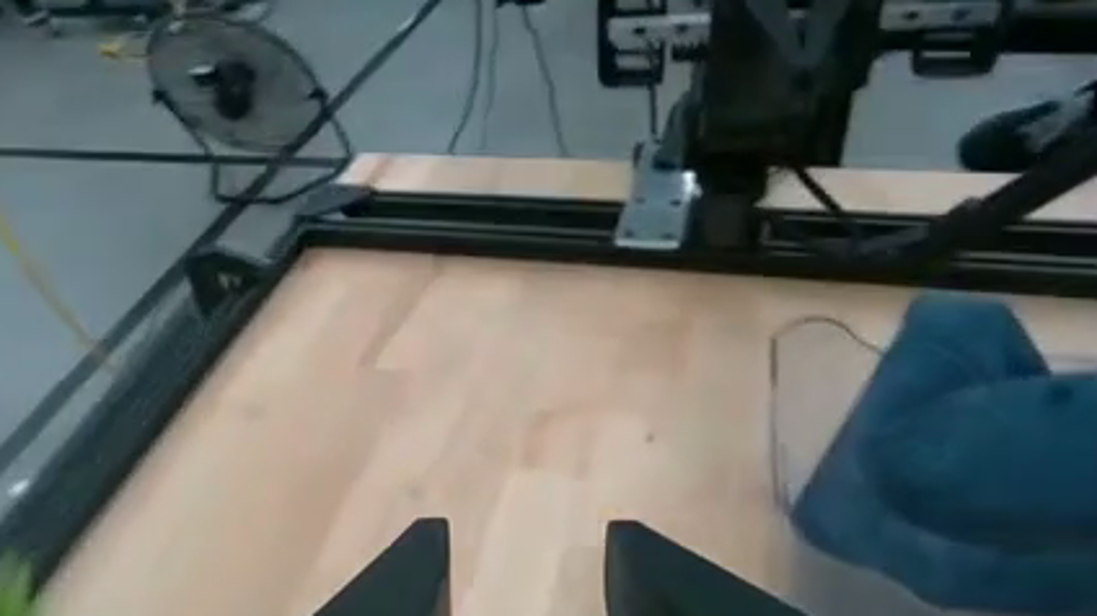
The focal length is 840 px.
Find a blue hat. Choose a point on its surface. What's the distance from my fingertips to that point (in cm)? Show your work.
Where the fingertips would meet: at (515, 545), depth: about 11.0 cm
Blue hat: at (1054, 464), depth: about 32.1 cm
Forward = object depth - fingertip depth = 32.1 - 11.0 = 21.1 cm
Right of the fingertips: about 22.9 cm
Down from the fingertips: about 0.6 cm
Distance = sqrt(forward^2 + right^2 + down^2) = sqrt(21.1^2 + 22.9^2 + 0.6^2) = 31.1 cm
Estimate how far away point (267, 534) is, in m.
0.527
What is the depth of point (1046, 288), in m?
0.597
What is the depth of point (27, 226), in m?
2.795
